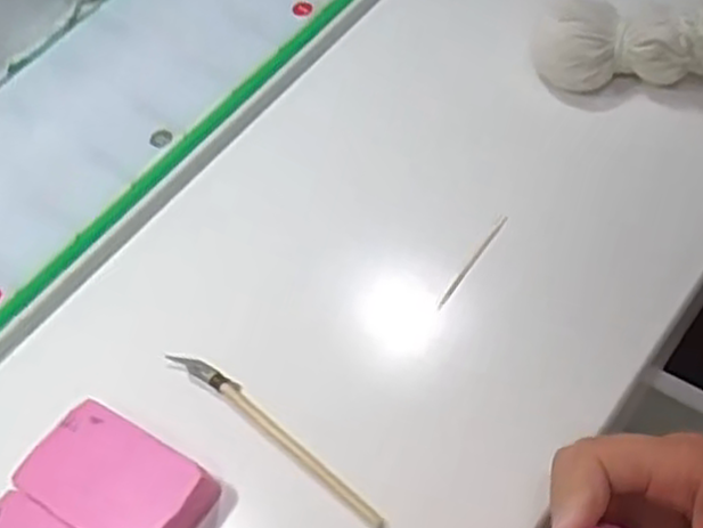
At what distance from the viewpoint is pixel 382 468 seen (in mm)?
812

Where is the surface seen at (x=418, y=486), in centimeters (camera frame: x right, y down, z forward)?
(6.7, 22.4, 81.9)

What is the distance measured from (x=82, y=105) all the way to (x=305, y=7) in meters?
0.133

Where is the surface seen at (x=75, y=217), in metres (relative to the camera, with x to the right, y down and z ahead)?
(-0.129, -0.019, 0.457)

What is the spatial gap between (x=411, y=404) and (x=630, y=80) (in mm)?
443

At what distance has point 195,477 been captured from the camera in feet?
1.146

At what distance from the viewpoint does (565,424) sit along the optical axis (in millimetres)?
818

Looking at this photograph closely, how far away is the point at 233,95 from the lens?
490mm

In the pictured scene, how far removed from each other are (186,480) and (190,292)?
16.14 inches

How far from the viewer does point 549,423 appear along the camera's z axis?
81.6 centimetres

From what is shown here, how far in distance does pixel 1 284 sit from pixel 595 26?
0.316m

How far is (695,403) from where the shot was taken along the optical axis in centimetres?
38.1

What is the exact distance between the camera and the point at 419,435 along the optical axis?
32.13 inches

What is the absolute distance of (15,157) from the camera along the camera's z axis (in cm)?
48.3

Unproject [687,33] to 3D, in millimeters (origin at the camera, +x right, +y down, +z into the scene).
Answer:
(169, -115, 413)

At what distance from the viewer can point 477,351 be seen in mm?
806

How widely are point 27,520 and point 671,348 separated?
0.961 ft
